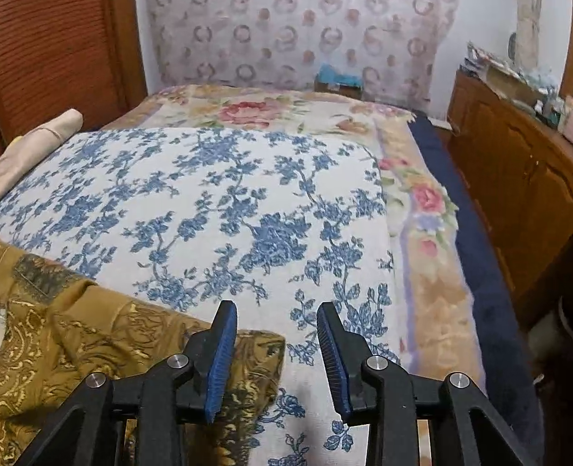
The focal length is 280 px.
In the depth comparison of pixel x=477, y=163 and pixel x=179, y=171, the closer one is pixel x=179, y=171.
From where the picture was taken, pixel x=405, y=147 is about 95.4 centimeters away.
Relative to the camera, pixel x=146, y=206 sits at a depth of 25.2 centimeters.
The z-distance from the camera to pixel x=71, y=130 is 38.7 centimeters.
